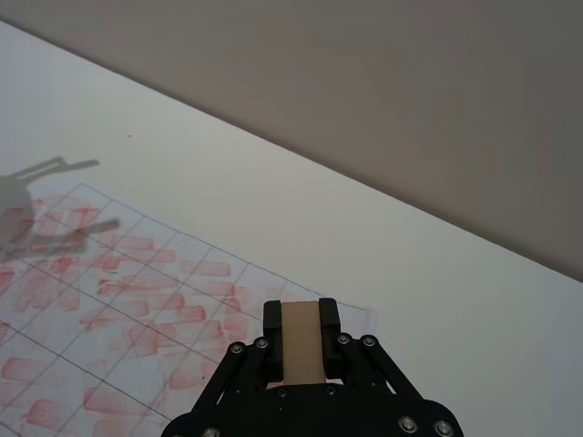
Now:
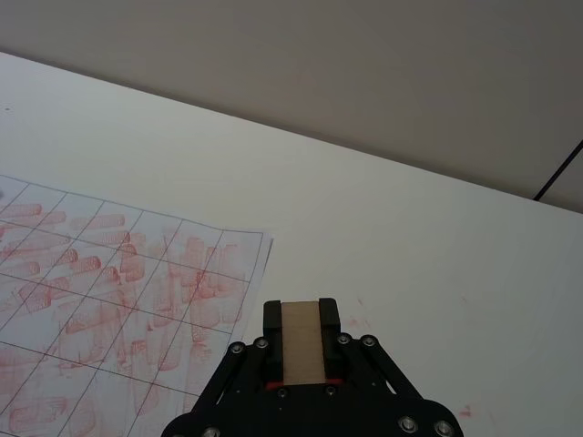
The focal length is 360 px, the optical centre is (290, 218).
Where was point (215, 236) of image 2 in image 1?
hidden
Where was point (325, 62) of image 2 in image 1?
[454, 139]
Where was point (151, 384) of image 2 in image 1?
out of view
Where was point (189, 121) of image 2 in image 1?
[295, 171]
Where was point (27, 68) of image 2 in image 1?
[150, 97]
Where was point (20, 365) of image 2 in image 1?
[125, 414]
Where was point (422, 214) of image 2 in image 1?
[537, 316]
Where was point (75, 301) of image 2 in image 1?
[179, 353]
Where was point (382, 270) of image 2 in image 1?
[493, 376]
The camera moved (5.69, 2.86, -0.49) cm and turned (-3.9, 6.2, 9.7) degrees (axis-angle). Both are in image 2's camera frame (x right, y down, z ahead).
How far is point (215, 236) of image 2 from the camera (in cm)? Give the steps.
In image 1: hidden, so can't triangulate
Estimated depth ~ 27.1 cm
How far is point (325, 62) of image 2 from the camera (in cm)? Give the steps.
In image 1: (454, 139)
Lens distortion: small
Corrected for the turn = (454, 139) rotated by (3.9, -6.2, -9.7) degrees = (395, 94)
Parallax in x = 395 - 325 = 70 px
Pixels from centre = 395 - 290 = 105 px
Depth = (focal length * move right - pixels from centre * move ahead) / parallax = (360 * 5.69 - 105 * (-0.49)) / 70 = (2048.4 - (-51.45)) / 70 = 2099.85 / 70 = 30.0 cm
